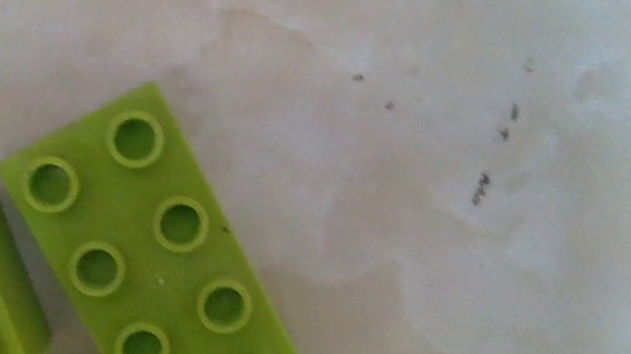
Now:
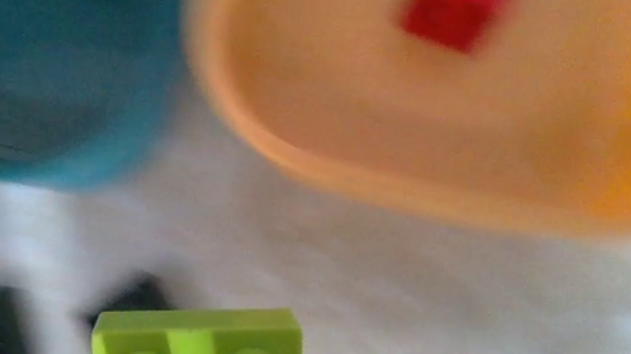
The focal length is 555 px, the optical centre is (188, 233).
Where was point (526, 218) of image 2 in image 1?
out of view
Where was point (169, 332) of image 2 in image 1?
moved
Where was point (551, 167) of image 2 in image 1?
out of view
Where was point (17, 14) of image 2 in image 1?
out of view
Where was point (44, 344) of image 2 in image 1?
out of view
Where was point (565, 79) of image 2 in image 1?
out of view
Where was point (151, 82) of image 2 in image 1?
out of view
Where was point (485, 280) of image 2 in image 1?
out of view
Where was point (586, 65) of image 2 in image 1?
out of view
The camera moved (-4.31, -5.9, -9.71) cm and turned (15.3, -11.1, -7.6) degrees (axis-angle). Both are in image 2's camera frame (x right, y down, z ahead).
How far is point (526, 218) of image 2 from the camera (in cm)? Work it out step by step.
Same point in image 1: out of view, so can't triangulate
Depth by eye ≈ 14.3 cm
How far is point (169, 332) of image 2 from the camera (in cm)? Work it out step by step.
Same point in image 1: it moved, so can't triangulate
Depth by eye ≈ 8.0 cm
